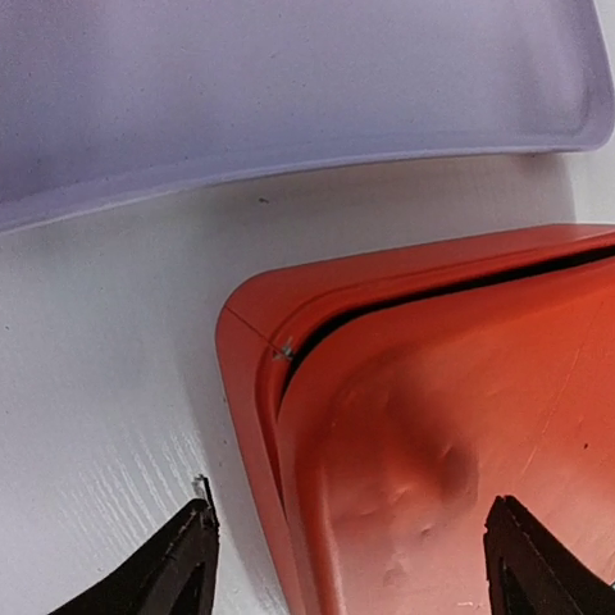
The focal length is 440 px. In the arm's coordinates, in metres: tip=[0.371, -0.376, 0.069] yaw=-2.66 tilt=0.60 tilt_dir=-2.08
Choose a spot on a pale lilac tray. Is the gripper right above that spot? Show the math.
Pale lilac tray: pixel (99, 103)
Going straight down, the gripper lands at: (351, 526)
Offset right in the picture ≈ -0.052 m
Offset up in the picture ≈ 0.108 m
Picture right, in the arm's axes = (cos(yaw), sin(yaw)) = (cos(-2.66), sin(-2.66)) = (-0.886, -0.463)
Picture up, in the arm's axes = (-sin(yaw), cos(yaw)) = (0.463, -0.886)
Move = offset right × picture right + offset up × picture up = -0.052 × (-0.886, -0.463) + 0.108 × (0.463, -0.886) = (0.096, -0.072) m
New position = tip + move = (0.371, -0.376) + (0.096, -0.072) = (0.467, -0.448) m
Length of the move = √(0.096² + (-0.072)²) = 0.120 m
Lined up (within 0.02 m)? 0.120 ≥ 0.02, so no
